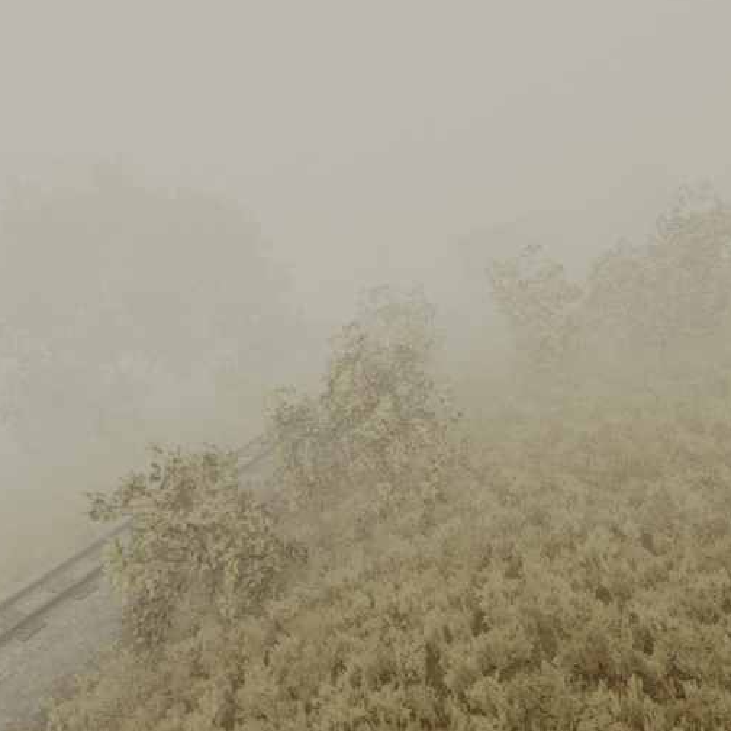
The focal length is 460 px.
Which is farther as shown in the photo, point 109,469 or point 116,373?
point 116,373

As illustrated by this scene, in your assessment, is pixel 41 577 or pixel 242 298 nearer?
pixel 41 577

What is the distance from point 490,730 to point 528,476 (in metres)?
5.55

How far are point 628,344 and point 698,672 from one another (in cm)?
1126

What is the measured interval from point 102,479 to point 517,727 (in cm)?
1933

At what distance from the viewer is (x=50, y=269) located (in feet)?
71.9

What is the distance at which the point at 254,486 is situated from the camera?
1227 centimetres

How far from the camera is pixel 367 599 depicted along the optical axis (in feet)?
25.2

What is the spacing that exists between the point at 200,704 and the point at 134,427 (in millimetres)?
24900

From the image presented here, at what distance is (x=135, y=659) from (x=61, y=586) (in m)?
3.85

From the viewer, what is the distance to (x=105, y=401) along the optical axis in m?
23.6

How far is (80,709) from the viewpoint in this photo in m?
7.27

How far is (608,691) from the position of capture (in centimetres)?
571

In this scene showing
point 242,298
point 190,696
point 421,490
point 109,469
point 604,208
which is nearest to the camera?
point 190,696

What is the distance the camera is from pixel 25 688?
26.6ft

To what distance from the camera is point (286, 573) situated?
9285mm

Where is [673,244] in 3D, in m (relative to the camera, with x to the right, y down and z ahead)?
(9.13, -3.65, 13.76)

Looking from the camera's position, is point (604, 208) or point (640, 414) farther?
point (604, 208)

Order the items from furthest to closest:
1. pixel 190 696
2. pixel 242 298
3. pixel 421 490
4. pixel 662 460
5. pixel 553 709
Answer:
pixel 242 298 → pixel 421 490 → pixel 662 460 → pixel 190 696 → pixel 553 709

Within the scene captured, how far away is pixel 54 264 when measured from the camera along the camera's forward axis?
20654 millimetres

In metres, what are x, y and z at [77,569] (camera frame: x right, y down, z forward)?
(-6.97, 4.86, 11.49)

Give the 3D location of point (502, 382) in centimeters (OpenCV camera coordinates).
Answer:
(448, 48, 1550)

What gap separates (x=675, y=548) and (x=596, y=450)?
293cm
